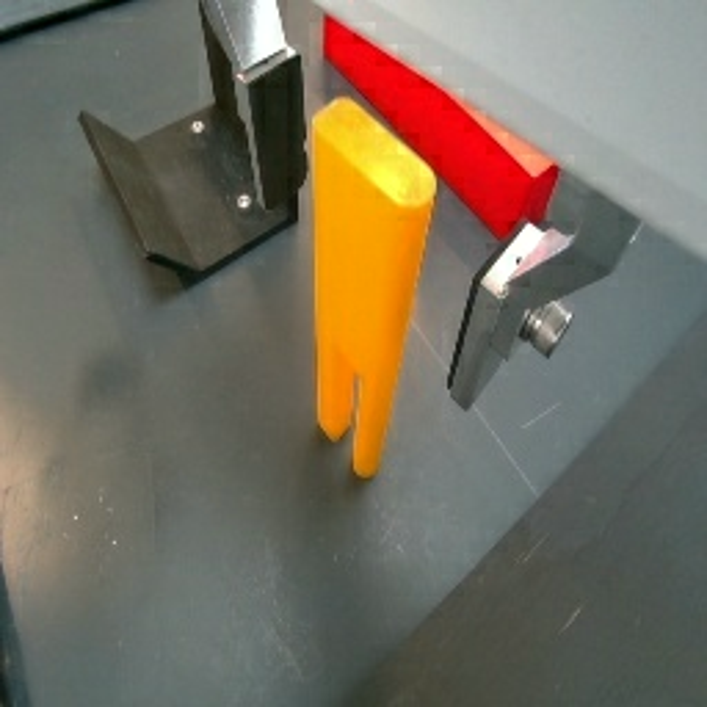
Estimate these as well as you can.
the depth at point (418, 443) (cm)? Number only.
24.9
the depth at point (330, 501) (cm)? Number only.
23.2
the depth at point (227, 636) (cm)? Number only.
20.3
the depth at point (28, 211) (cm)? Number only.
30.9
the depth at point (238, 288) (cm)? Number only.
28.8
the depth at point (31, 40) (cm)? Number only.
39.4
